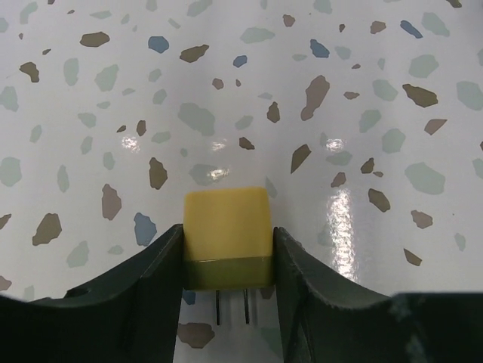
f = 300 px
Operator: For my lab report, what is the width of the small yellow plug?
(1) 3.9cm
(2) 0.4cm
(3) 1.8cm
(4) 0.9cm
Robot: (1) 3.9cm
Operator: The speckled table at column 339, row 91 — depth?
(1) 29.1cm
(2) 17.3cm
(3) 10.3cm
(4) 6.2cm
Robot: (2) 17.3cm
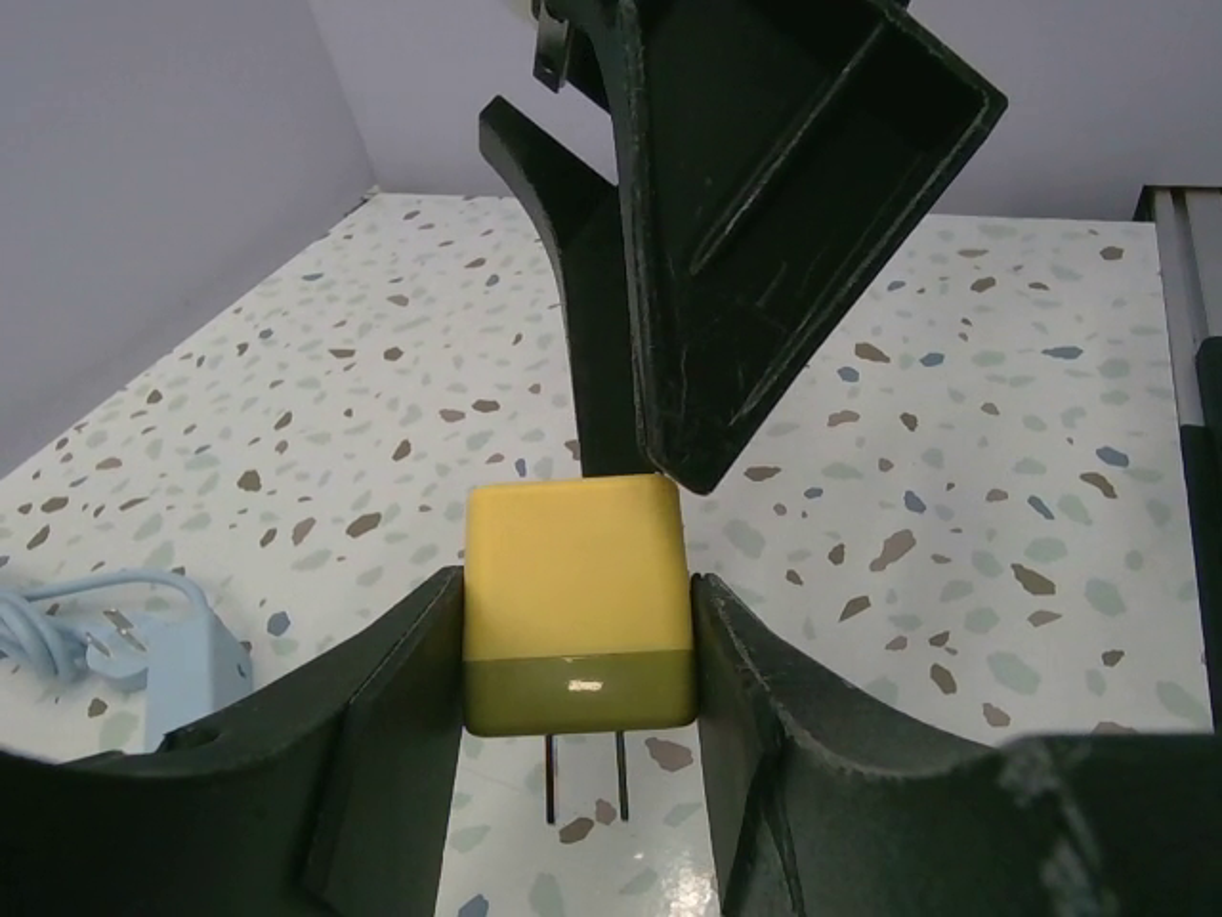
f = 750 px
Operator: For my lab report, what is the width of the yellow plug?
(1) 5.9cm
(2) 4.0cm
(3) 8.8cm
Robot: (2) 4.0cm
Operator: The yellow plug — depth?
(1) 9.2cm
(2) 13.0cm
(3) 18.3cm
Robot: (2) 13.0cm
